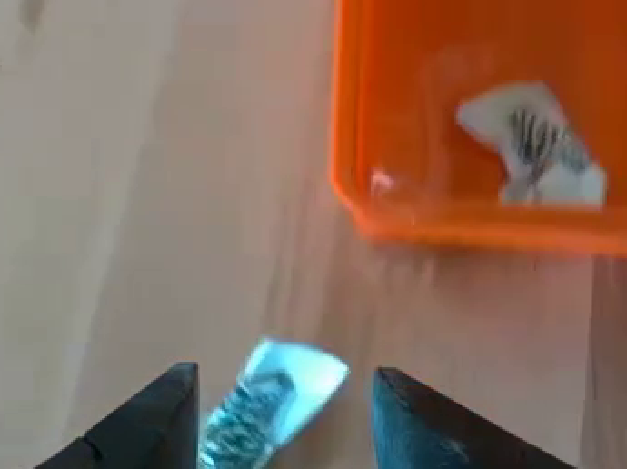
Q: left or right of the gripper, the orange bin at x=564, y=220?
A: Right.
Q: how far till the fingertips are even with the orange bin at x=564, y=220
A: 0.025 m.
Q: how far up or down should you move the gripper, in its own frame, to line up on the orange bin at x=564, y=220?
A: Up by 0.028 m.
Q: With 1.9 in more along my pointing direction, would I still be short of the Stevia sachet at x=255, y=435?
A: No.
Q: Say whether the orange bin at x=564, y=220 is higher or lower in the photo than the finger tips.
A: Higher.
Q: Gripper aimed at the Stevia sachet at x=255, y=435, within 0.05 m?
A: Yes.
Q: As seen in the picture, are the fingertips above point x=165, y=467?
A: Yes.
